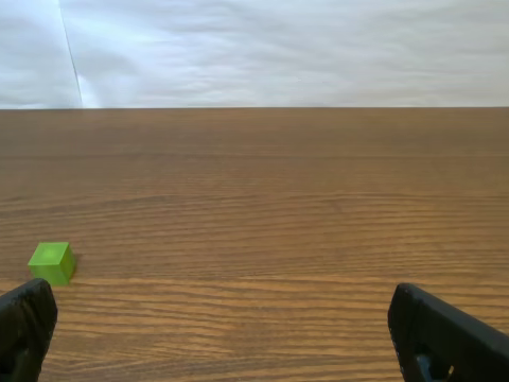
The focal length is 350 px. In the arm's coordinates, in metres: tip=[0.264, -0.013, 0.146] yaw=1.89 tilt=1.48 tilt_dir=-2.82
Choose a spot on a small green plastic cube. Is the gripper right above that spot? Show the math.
Small green plastic cube: pixel (53, 259)
Where the gripper would land: below the picture
Gap right in the picture ≈ -0.144 m
Gap up in the picture ≈ 0.142 m
Picture right, in the arm's axes = (cos(yaw), sin(yaw)) = (cos(1.89), sin(1.89)) = (-0.314, 0.949)
Picture up, in the arm's axes = (-sin(yaw), cos(yaw)) = (-0.949, -0.314)
Move = gap right × picture right + gap up × picture up = -0.144 × (-0.314, 0.949) + 0.142 × (-0.949, -0.314) = (-0.090, -0.181) m
Goal = tip + move = (0.264, -0.013) + (-0.090, -0.181) = (0.174, -0.194) m
Distance to move = √((-0.090)² + (-0.181)²) = 0.202 m
Lined up (within 0.02 m)? 0.202 ≥ 0.02, so no
